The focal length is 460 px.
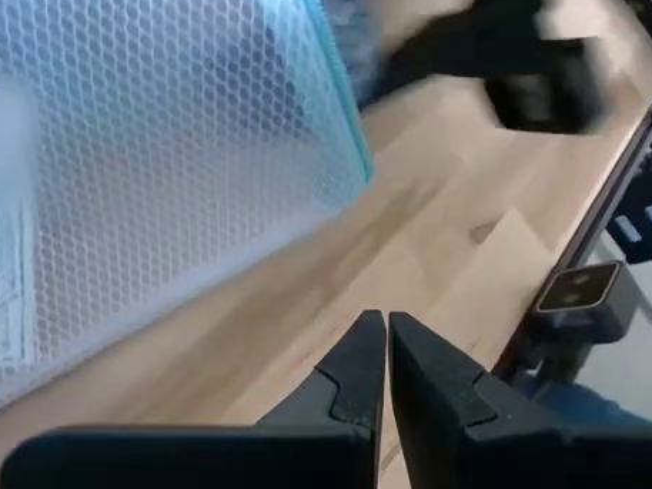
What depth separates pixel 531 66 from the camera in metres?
0.178

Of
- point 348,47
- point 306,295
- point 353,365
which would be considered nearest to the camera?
point 353,365

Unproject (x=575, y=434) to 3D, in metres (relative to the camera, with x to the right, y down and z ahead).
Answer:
(0.019, 0.015, 0.034)

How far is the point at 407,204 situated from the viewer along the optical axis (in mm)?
282

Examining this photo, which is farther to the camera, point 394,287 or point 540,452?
point 394,287

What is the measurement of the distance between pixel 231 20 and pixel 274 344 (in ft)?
0.453

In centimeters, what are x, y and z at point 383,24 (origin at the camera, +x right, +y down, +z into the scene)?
(4.0, -15.2, 31.9)

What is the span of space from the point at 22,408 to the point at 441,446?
168 millimetres

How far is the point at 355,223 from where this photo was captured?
0.261 m

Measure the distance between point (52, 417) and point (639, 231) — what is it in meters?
0.734

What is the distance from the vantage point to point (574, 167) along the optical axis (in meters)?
0.377

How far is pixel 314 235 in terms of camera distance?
24.7cm

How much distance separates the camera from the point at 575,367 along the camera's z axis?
0.256 m

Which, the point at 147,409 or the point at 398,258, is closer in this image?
the point at 147,409

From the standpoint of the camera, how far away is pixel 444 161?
0.308 m

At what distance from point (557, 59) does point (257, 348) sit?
0.176 m

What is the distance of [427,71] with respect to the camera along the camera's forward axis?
177 millimetres
